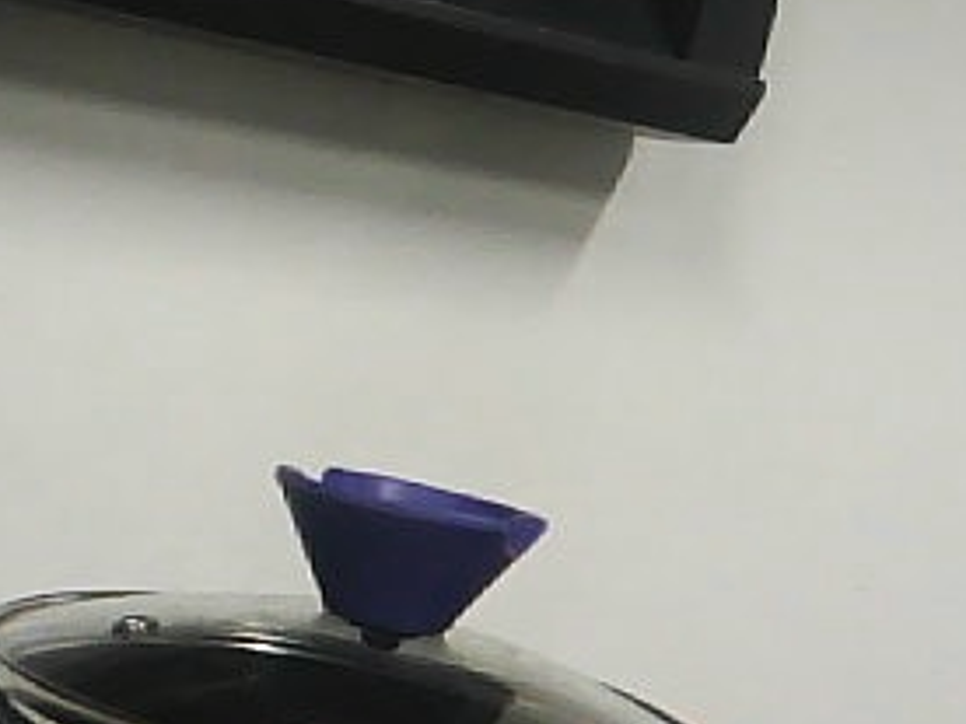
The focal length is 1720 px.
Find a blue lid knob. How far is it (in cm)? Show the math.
Pixel: (407, 550)
Edges: (376, 643), (416, 484)
Span in the image = sqrt((416 - 376)**2 + (643 - 484)**2) = 164 px
Real span ~ 3.6 cm
Depth = focal length * real span / span in the image = 1720 * 3.6 / 164 = 37.8 cm
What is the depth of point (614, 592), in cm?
73.5
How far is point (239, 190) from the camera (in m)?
0.627
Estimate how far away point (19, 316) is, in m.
0.598
